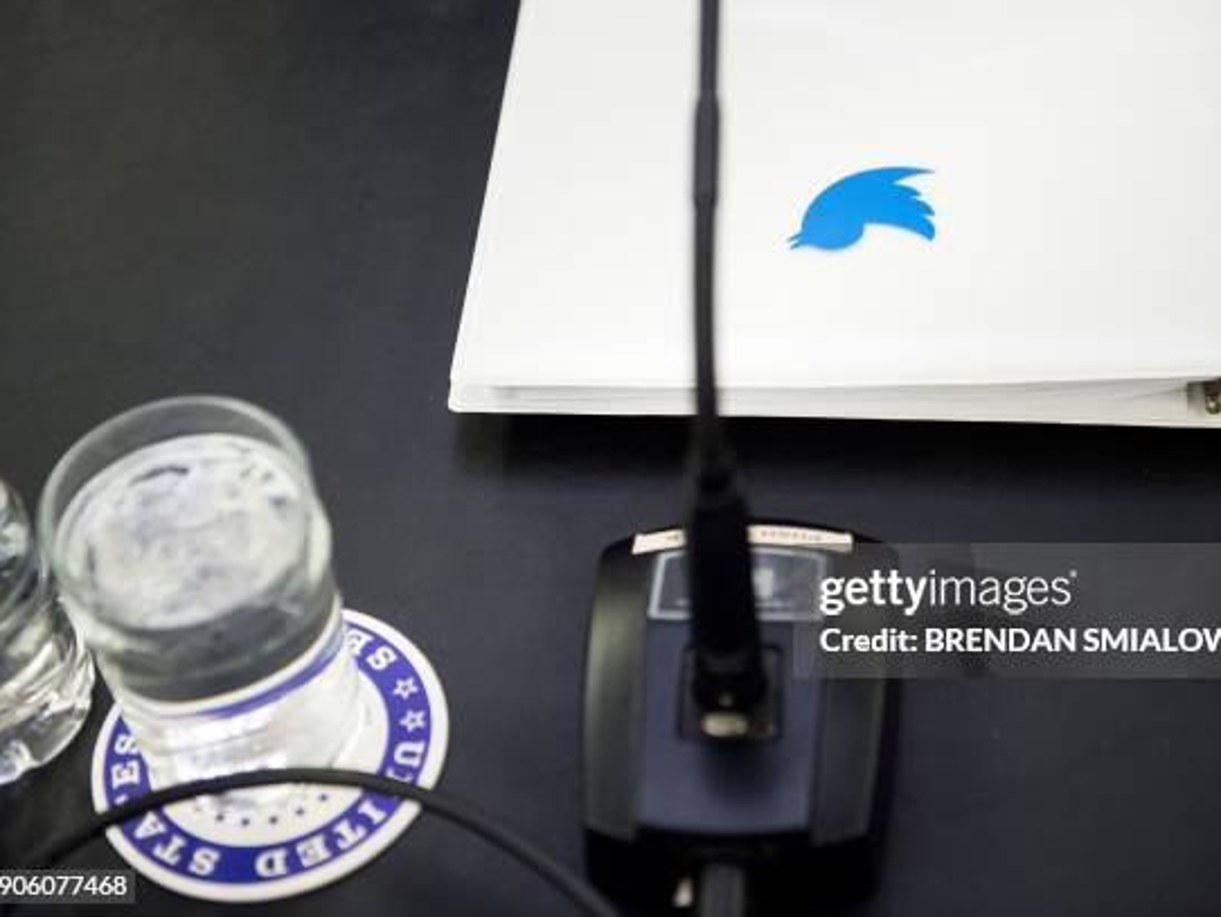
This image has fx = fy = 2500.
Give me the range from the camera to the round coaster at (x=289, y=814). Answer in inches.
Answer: 26.1 inches
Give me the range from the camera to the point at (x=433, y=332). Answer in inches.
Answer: 31.3 inches
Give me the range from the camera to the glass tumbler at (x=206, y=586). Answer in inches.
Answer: 25.1 inches
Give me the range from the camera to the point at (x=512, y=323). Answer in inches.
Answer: 29.4 inches
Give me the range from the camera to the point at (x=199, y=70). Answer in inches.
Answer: 35.6 inches
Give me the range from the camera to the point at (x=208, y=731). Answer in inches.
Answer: 25.5 inches
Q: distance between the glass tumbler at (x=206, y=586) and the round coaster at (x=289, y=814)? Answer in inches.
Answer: 2.7 inches
